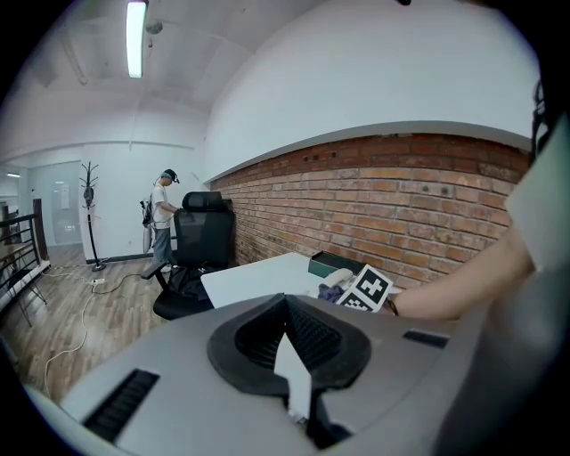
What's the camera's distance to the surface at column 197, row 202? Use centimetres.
It's 103.1 cm away.
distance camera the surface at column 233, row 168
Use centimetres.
Estimated at 136.4 cm.
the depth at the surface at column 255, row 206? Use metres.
It's about 1.275 m away.
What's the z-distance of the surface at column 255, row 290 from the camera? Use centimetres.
Estimated at 48.0 cm.
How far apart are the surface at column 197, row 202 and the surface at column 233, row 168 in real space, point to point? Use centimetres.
roughly 58.1 cm
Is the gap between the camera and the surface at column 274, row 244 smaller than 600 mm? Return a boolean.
False
